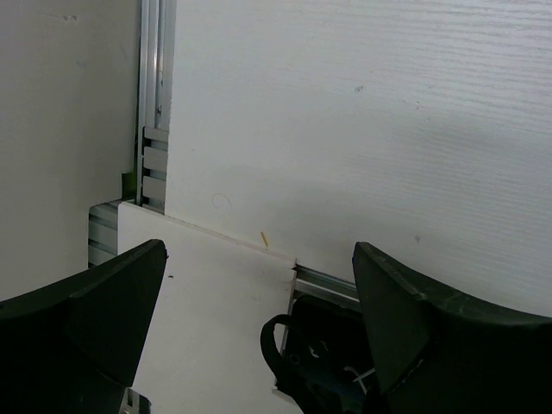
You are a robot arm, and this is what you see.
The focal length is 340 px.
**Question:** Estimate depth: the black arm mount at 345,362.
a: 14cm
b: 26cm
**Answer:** b: 26cm

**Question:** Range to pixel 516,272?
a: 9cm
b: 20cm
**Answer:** b: 20cm

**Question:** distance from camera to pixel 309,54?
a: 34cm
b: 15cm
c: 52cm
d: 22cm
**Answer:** d: 22cm

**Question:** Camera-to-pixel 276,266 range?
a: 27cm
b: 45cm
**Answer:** a: 27cm

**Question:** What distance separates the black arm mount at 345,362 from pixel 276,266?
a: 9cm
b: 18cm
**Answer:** a: 9cm

